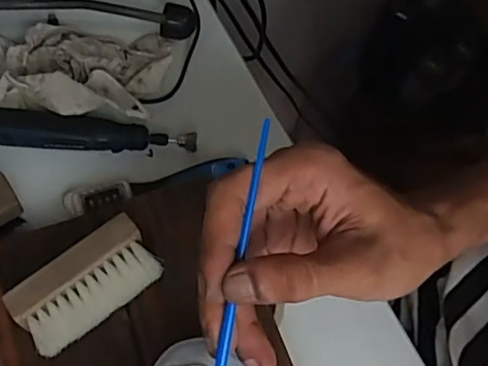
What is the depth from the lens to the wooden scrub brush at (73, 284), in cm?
37.0
